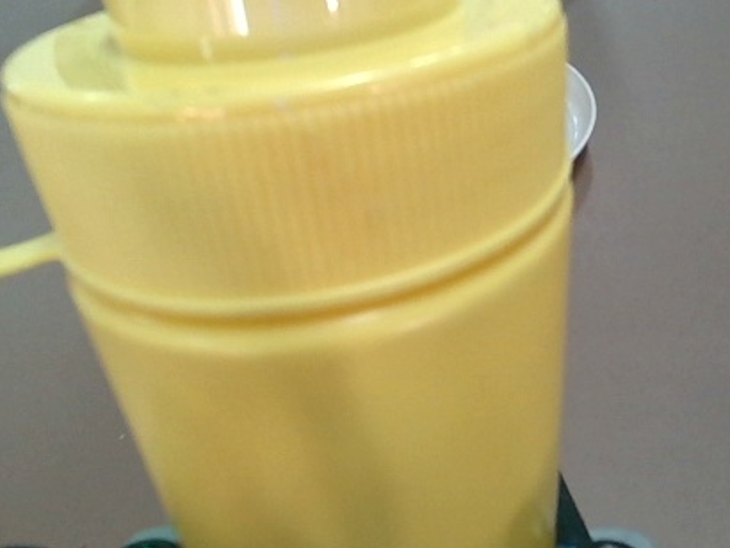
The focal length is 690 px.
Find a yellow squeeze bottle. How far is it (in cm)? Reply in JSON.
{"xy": [296, 150], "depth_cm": 5.8}
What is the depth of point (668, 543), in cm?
28.3
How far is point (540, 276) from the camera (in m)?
0.08
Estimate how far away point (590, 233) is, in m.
0.42
